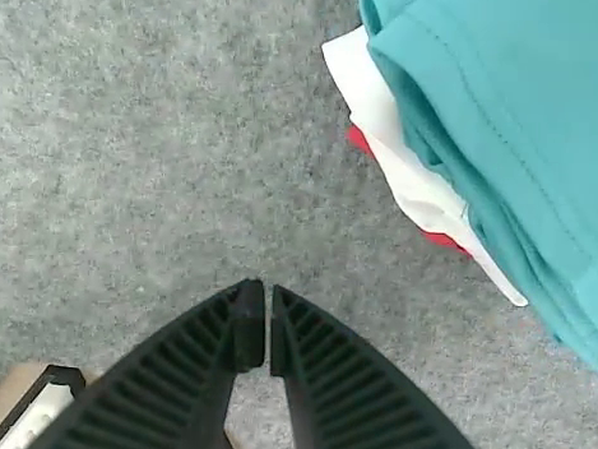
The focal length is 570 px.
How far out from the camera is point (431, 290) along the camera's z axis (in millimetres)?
252

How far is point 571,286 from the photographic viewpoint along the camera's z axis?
167mm

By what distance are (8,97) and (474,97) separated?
6.76 inches

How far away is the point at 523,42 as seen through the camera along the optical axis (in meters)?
0.148

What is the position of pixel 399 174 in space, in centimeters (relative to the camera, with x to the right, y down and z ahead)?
(3.3, -1.7, 18.8)

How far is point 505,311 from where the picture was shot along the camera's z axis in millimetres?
258

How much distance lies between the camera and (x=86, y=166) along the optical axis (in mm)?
228

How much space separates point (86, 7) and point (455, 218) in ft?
0.496

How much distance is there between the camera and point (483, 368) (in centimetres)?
26.8

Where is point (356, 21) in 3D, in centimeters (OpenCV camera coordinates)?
(2.1, -7.6, 21.1)

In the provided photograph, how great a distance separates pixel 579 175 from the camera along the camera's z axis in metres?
0.160

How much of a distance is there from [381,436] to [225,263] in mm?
164

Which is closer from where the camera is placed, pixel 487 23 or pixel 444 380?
pixel 487 23

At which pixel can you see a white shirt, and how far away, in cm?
[395, 160], 18.4 cm

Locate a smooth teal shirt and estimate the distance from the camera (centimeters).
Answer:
(548, 128), 15.5 centimeters

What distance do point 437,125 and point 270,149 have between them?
0.088 m

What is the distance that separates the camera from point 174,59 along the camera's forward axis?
21.5 centimetres

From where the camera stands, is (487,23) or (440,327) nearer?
(487,23)

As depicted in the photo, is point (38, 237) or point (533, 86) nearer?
point (533, 86)
